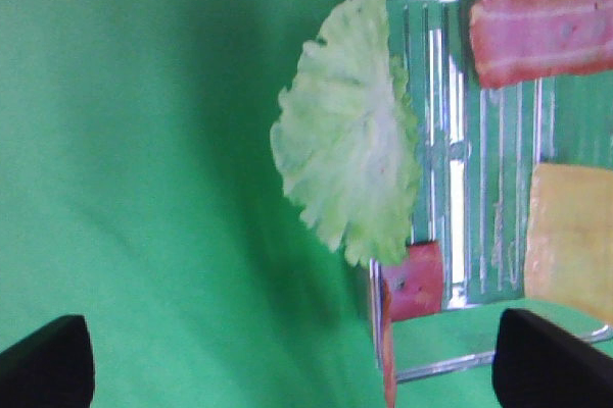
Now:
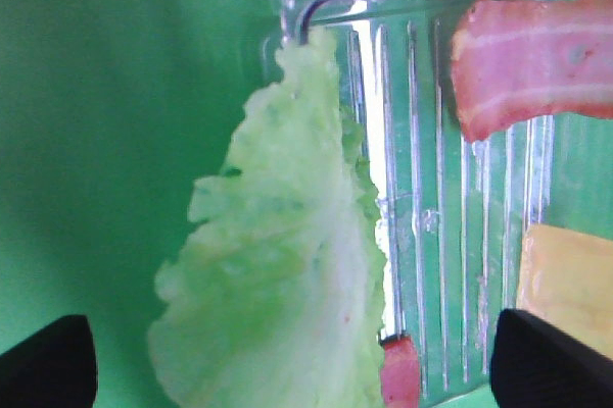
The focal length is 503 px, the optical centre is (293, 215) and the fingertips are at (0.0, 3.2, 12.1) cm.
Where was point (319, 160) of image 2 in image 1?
[371, 61]
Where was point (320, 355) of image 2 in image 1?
[363, 184]
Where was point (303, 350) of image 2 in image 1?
[352, 175]
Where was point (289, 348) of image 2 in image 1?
[344, 170]
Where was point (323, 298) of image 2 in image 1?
[367, 147]
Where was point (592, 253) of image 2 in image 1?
[583, 181]
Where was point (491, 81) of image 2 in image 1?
[503, 46]
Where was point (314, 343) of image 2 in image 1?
[359, 173]
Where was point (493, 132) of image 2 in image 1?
[505, 85]
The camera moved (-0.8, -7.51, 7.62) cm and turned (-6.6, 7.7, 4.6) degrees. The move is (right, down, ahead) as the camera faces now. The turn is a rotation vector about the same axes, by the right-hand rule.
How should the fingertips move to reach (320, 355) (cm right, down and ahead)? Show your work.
Same point in image 1: (363, 184)
Lens distortion: small
Corrected for the turn = (363, 184) rotated by (6.6, -7.7, -4.6) degrees = (290, 123)
Parallax in y = 123 - 355 = -232 px
Pixels from centre = 123 - 215 = -92 px
Depth = (focal length * move down - pixels from centre * move ahead) / parallax = (503 * (-7.51) - (-92) * 7.62) / (-232) = (-3777.53 - (-701.04)) / (-232) = -3076.49 / (-232) = 13.3 cm
Right of the camera = (x - centre x) * depth / focal length = (320 - 293) * 13.3 / 503 = 0.7 cm
Down from the camera = (y - centre y) * depth / focal length = (355 - 215) * 13.3 / 503 = 3.7 cm
From the fingertips = (right, down, depth) - fingertips = (0.7, 3.7, 13.3) - (0.0, 3.2, 12.1) = (0.7, 0.5, 1.2) cm
If I closed now, would that point be between the fingertips? maybe
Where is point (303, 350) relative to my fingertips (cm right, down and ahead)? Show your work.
Same point in image 1: (352, 175)
Lens distortion: small
Corrected for the turn = (352, 175) rotated by (6.6, -7.7, -4.6) degrees = (279, 114)
Parallax in y = 114 - 350 = -236 px
Pixels from centre = 114 - 215 = -101 px
Depth = (focal length * move down - pixels from centre * move ahead) / parallax = (503 * (-7.51) - (-101) * 7.62) / (-236) = (-3777.53 - (-769.62)) / (-236) = -3007.91 / (-236) = 12.7 cm
Right of the camera = (x - centre x) * depth / focal length = (303 - 293) * 12.7 / 503 = 0.3 cm
Down from the camera = (y - centre y) * depth / focal length = (350 - 215) * 12.7 / 503 = 3.4 cm
From the fingertips = (right, down, depth) - fingertips = (0.3, 3.4, 12.7) - (0.0, 3.2, 12.1) = (0.3, 0.2, 0.6) cm
If I closed now, would that point be between the fingertips? maybe
